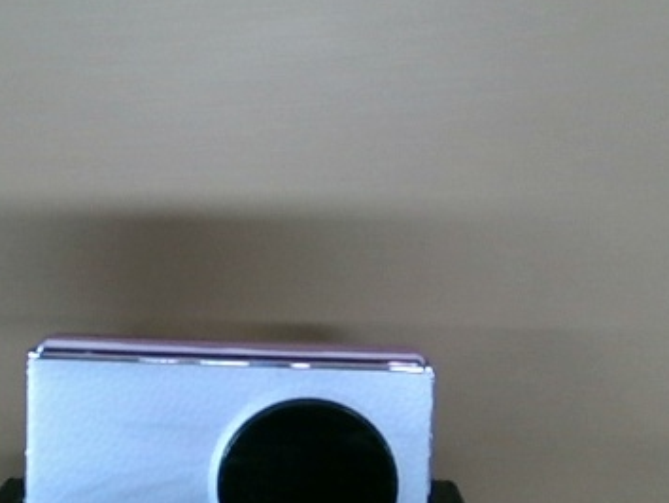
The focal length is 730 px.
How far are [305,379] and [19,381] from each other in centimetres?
9.5

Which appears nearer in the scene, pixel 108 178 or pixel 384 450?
pixel 384 450

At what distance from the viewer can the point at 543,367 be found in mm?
203

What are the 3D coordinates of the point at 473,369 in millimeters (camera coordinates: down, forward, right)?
(31, 201, 37)

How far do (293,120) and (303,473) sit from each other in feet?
0.297

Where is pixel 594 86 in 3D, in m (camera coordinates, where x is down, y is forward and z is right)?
(-0.043, 0.192, 0.067)

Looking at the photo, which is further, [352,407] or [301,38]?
[301,38]

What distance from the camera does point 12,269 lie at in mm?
181

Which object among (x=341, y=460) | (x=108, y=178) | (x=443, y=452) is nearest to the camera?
(x=341, y=460)

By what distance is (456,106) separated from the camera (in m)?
0.189

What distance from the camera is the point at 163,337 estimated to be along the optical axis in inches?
7.42

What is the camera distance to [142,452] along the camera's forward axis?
128 millimetres

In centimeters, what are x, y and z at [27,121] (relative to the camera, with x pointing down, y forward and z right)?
(-3.2, 17.5, -7.6)

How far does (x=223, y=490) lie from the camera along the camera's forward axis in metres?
0.128

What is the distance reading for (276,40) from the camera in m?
0.180

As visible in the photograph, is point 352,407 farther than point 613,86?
No

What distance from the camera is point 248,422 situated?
12.9 cm

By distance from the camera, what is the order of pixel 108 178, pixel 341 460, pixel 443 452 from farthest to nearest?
pixel 443 452 > pixel 108 178 > pixel 341 460

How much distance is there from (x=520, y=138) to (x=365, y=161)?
4.1 cm

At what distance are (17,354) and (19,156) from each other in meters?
0.051

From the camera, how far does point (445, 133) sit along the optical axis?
190 mm

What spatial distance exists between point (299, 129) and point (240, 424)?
0.083 meters

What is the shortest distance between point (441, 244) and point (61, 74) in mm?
106
